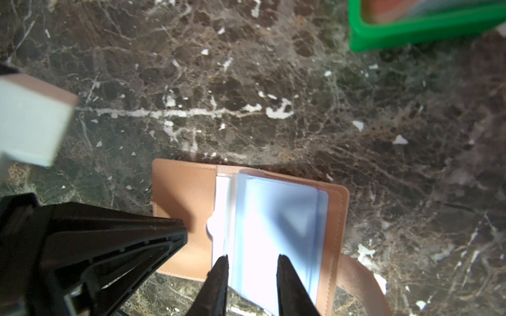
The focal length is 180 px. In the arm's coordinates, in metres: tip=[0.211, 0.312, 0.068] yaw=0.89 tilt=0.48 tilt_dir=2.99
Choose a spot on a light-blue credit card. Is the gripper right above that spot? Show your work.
Light-blue credit card: pixel (276, 218)
Spot straight below the gripper: (267, 226)
Error right in the picture ≈ 0.007 m
Error up in the picture ≈ 0.007 m
Picture right, in the arm's axes = (cos(yaw), sin(yaw)) = (cos(0.89), sin(0.89)) = (0.629, 0.777)
Picture up, in the arm's axes = (-sin(yaw), cos(yaw)) = (-0.777, 0.629)
Move = error right * picture right + error up * picture up = 0.007 * (0.629, 0.777) + 0.007 * (-0.777, 0.629) = (-0.001, 0.010) m
Target = tip + move = (0.211, 0.312) + (-0.001, 0.010) = (0.210, 0.322) m
Length of the move = sqrt((-0.001)^2 + 0.010^2) = 0.010 m
Lined up (within 0.02 m)? 0.010 < 0.02, so yes
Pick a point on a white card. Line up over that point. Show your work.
White card: pixel (220, 207)
Spot straight below the gripper: (267, 226)
Error right in the picture ≈ -0.042 m
Error up in the picture ≈ 0.009 m
Picture right, in the arm's axes = (cos(yaw), sin(yaw)) = (cos(0.89), sin(0.89)) = (0.629, 0.777)
Picture up, in the arm's axes = (-sin(yaw), cos(yaw)) = (-0.777, 0.629)
Move = error right * picture right + error up * picture up = -0.042 * (0.629, 0.777) + 0.009 * (-0.777, 0.629) = (-0.033, -0.027) m
Target = tip + move = (0.211, 0.312) + (-0.033, -0.027) = (0.178, 0.285) m
Length of the move = sqrt((-0.033)^2 + (-0.027)^2) = 0.043 m
Lined up before the move (within 0.02 m)? 0.043 >= 0.02, so no
